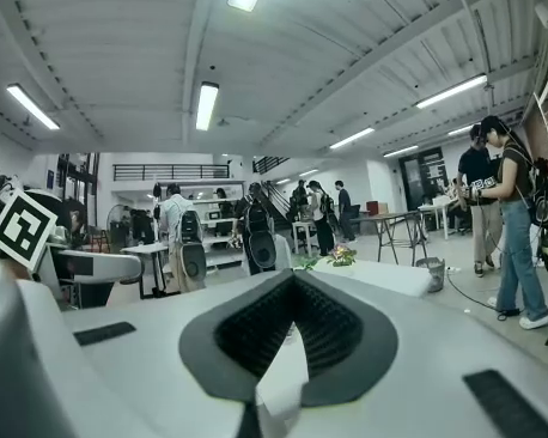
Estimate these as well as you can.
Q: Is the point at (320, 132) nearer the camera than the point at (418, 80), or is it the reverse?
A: The point at (418, 80).
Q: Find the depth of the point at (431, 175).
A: Roughly 4.04 m.
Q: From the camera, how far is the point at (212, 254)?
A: Roughly 4.22 m.
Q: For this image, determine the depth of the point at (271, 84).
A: Roughly 2.18 m.
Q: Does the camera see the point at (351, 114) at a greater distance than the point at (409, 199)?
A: No.
